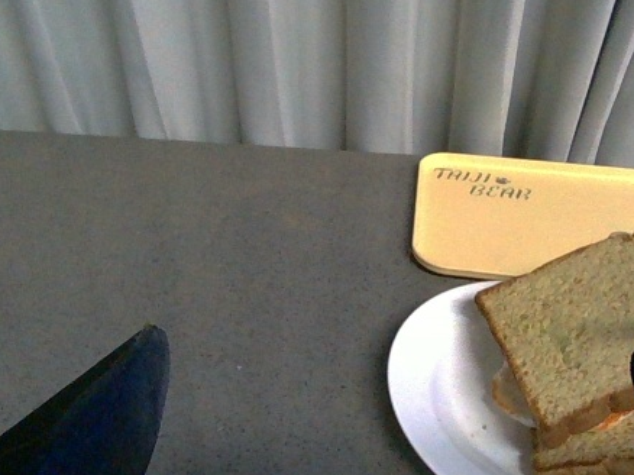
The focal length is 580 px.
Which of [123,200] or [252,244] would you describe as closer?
[252,244]

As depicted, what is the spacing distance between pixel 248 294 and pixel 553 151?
1.362ft

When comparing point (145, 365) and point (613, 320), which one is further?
point (613, 320)

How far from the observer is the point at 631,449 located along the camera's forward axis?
1.004ft

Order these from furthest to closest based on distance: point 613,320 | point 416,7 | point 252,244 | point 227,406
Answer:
point 416,7
point 252,244
point 227,406
point 613,320

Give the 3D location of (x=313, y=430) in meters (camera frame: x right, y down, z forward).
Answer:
(-0.002, 0.123, 0.370)

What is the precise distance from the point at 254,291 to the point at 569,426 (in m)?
0.273

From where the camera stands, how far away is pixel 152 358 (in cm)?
9.6

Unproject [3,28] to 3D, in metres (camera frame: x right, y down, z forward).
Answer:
(-0.377, -0.252, 0.703)

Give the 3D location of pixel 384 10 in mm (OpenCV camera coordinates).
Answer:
(71, -238, 598)

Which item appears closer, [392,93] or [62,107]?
[392,93]

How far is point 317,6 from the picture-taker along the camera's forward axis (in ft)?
2.092

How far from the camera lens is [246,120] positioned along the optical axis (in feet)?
2.351

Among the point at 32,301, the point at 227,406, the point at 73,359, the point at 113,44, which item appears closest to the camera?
the point at 227,406

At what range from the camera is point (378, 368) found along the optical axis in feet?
1.359

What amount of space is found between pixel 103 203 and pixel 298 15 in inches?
11.66

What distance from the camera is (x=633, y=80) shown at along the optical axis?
1.987ft

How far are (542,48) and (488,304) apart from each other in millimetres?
397

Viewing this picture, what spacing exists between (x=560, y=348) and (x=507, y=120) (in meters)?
0.418

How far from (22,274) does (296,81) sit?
356 mm

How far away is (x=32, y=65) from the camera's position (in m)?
0.710

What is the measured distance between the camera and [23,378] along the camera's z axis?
0.416 metres

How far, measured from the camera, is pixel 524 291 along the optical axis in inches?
14.88
